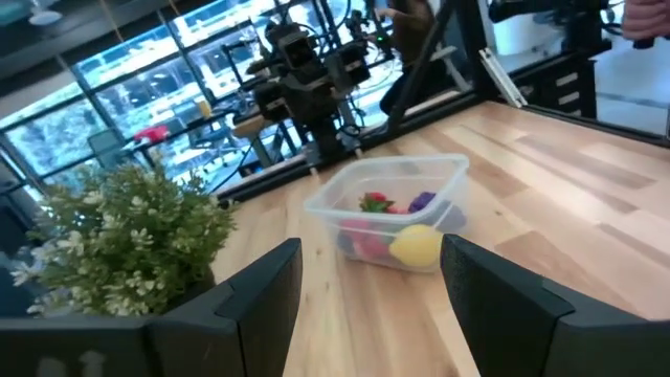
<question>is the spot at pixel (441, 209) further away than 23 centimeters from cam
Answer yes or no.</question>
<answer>Yes</answer>
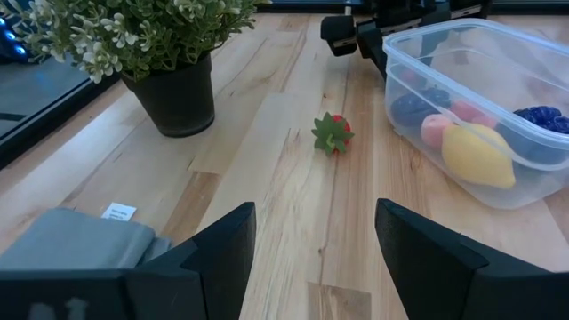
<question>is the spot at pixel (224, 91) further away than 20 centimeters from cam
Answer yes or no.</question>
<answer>Yes</answer>
